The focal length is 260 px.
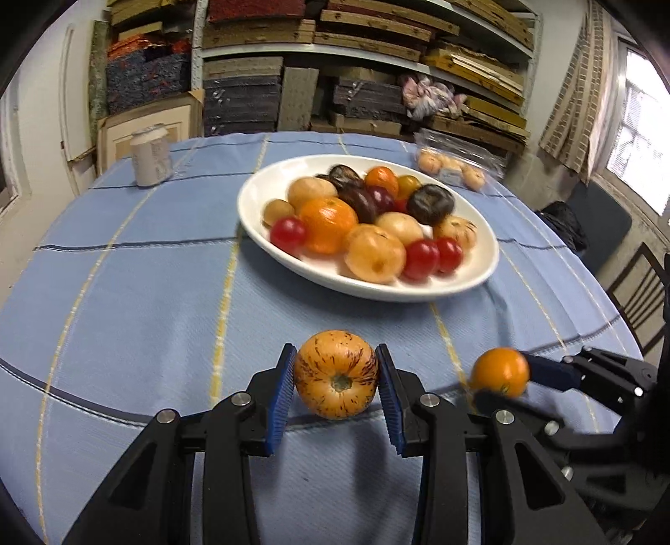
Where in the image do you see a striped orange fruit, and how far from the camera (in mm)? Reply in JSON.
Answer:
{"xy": [335, 374], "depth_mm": 101}

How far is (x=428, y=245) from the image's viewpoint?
18.2 centimetres

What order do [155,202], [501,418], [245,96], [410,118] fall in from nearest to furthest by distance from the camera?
[501,418] → [155,202] → [245,96] → [410,118]

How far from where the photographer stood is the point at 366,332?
0.170 metres

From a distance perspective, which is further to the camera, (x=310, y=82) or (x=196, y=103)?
(x=310, y=82)

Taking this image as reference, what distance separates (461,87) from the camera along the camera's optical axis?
99.9cm

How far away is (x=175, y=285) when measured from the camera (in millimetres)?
175

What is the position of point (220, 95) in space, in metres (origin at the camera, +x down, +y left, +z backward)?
(-0.920, 0.566, -0.905)

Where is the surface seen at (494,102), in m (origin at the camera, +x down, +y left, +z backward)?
(-1.096, -0.946, -1.029)

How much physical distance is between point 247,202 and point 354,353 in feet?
0.552

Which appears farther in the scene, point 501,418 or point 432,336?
point 432,336

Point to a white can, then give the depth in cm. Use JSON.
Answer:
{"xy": [151, 155], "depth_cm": 25.9}

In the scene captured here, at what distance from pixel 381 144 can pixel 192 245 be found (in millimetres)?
480

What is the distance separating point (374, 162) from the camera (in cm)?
32.5

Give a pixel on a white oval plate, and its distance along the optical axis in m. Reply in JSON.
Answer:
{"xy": [267, 185], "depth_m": 0.250}

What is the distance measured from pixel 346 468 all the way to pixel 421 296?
10.8 cm

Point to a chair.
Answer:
(640, 293)

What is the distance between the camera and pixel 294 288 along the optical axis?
0.621ft

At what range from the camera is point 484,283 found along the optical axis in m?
0.224

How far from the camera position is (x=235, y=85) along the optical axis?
88.8 centimetres

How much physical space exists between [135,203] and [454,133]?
139.0 centimetres
